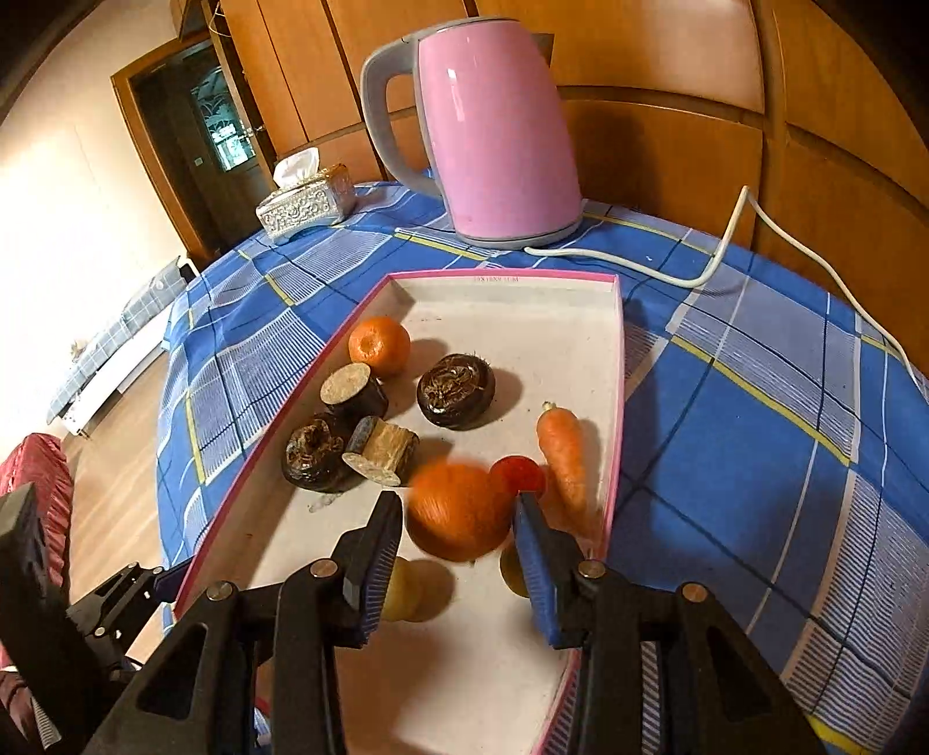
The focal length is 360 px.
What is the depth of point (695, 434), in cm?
16.8
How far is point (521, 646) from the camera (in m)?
0.121
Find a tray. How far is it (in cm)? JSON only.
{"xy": [469, 680], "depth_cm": 11.5}
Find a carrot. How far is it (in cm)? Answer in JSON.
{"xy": [556, 428], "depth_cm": 16.3}
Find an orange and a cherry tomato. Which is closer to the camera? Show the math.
Orange: at (378, 342), depth: about 21.8 cm
Cherry tomato: at (521, 473), depth: about 14.9 cm
Depths: 14.9 < 21.8
Closer to the camera: cherry tomato
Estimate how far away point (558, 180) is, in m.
0.277
